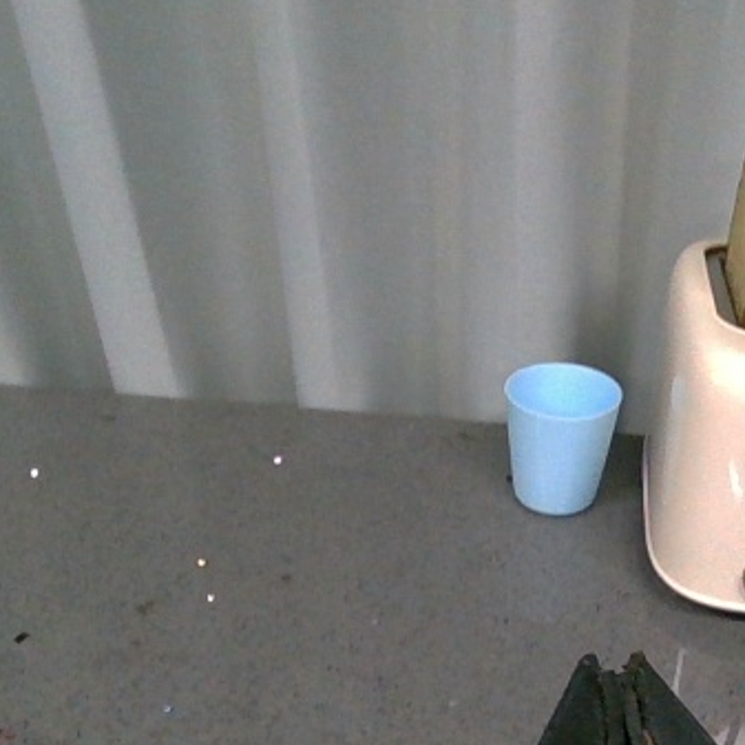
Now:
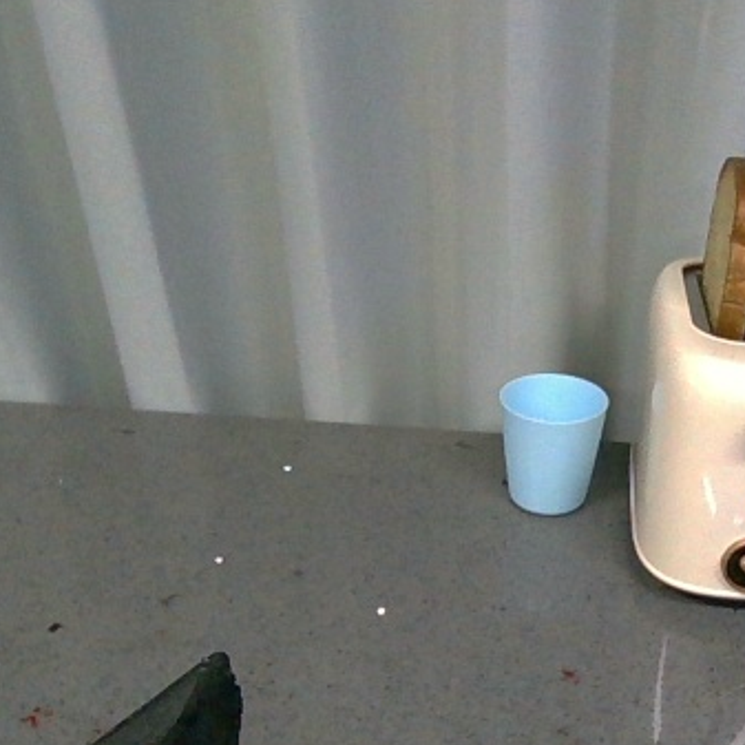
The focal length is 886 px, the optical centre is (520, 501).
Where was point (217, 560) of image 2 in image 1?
[200, 562]
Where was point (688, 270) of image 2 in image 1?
[711, 253]
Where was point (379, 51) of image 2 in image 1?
[377, 10]
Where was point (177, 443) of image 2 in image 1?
[161, 431]
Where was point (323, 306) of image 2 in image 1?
[317, 287]
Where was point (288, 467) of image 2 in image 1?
[278, 459]
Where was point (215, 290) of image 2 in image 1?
[202, 268]
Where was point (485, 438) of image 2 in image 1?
[488, 429]
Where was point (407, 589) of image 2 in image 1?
[403, 597]
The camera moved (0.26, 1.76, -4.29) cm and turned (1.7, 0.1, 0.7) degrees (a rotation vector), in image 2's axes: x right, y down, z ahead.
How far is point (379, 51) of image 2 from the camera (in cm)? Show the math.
Match in image 1: (377, 10)
Lens distortion: small
Without the rotation = (377, 10) rotated by (-1.7, -0.1, -0.7) degrees = (372, 45)
Shift in x = 372 − 379 = -7 px, too small to triangulate
Estimated depth ≈ 62.4 cm
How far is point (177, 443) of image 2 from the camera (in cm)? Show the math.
Match in image 1: (161, 431)
Lens distortion: small
Without the rotation = (161, 431) rotated by (-1.7, -0.1, -0.7) degrees = (159, 462)
Shift in y = 462 − 443 = 19 px
Pixels from centre = 462 − 501 = -39 px
Depth = (focal length × move down − pixels from centre × move ahead) / shift = (886 × 1.76 − (-39) × (-4.29)) / 19 = (1559.36 − 167.31) / 19 = 1392.05 / 19 = 73.3 cm
